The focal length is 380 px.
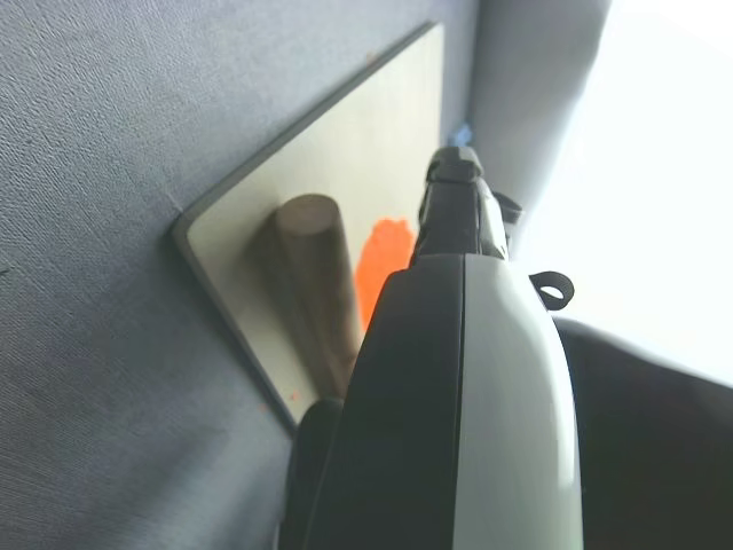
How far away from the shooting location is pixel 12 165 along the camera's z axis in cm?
7.9

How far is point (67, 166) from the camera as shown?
88 millimetres

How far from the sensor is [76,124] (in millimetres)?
88
